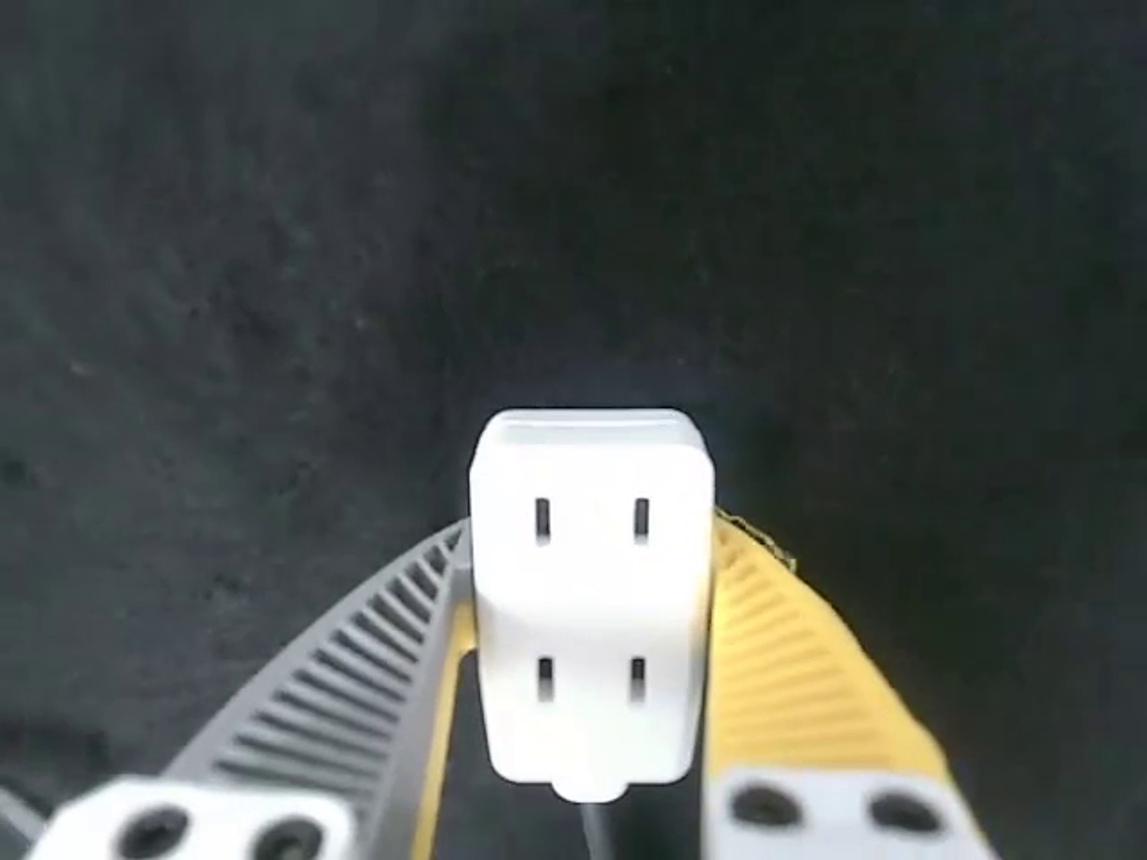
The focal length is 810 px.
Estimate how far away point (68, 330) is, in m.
0.119
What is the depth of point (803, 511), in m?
0.126
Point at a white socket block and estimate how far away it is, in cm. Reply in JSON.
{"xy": [592, 502], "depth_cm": 10.5}
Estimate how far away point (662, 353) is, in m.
0.120
